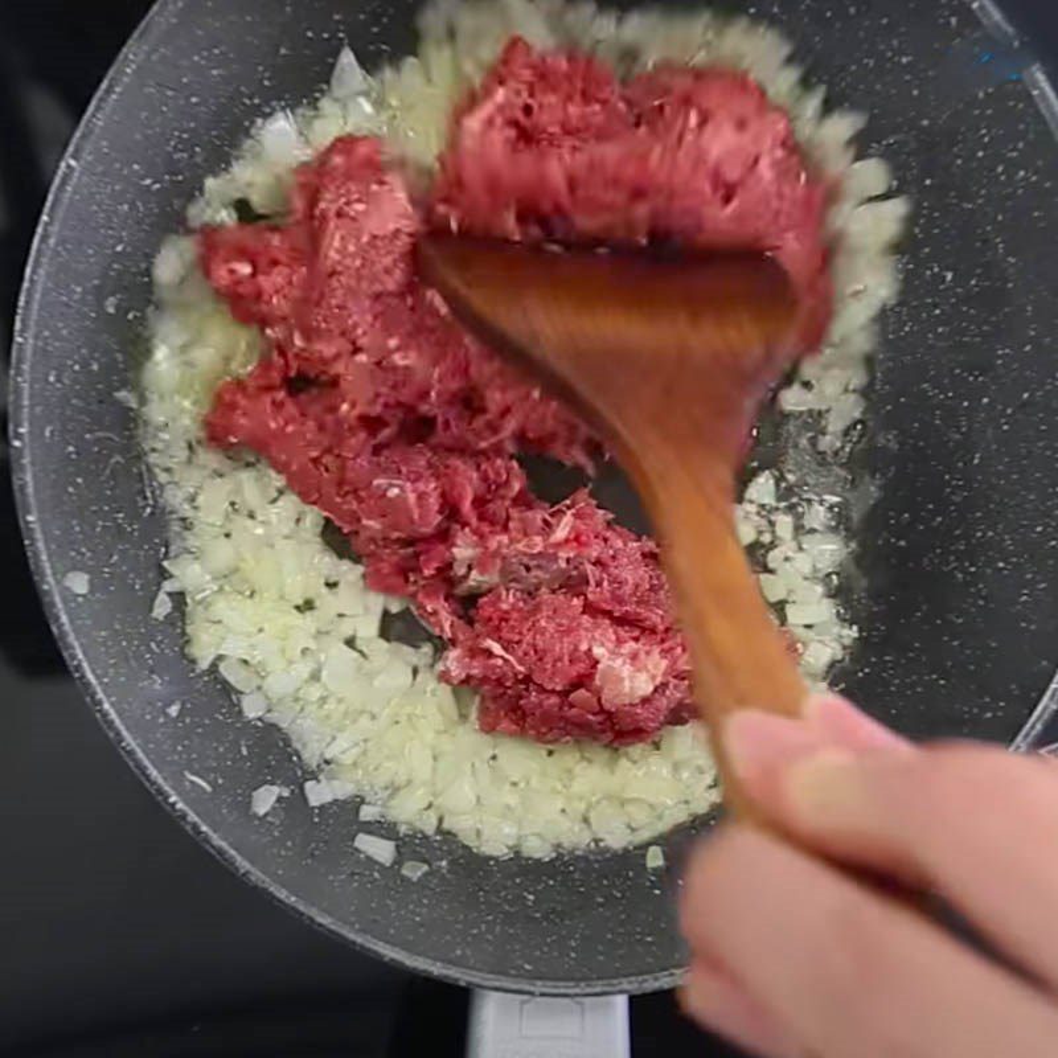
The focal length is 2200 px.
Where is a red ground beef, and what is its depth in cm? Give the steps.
Position in the image: (466, 406)
Edges: (482, 724), (550, 57)
Apparent size = √((550 - 482)² + (724 - 57)²) = 670 px
Actual size ≈ 16.7 cm
Distance = focal length · actual size / apparent size = 2200 · 16.7 / 670 = 54.8 cm
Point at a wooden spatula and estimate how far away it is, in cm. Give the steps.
Position in the image: (657, 414)
Edges: (578, 251), (796, 712)
Apparent size = √((796 - 578)² + (712 - 251)²) = 510 px
Actual size ≈ 11.6 cm
Distance = focal length · actual size / apparent size = 2200 · 11.6 / 510 = 50.0 cm
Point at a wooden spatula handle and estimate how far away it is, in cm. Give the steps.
Position in the image: (720, 605)
Edges: (680, 462), (754, 819)
Apparent size = √((754 - 680)² + (819 - 462)²) = 365 px
Actual size ≈ 7.4 cm
Distance = focal length · actual size / apparent size = 2200 · 7.4 / 365 = 44.6 cm
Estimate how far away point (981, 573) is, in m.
0.56
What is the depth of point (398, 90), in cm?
55.8
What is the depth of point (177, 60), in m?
0.51
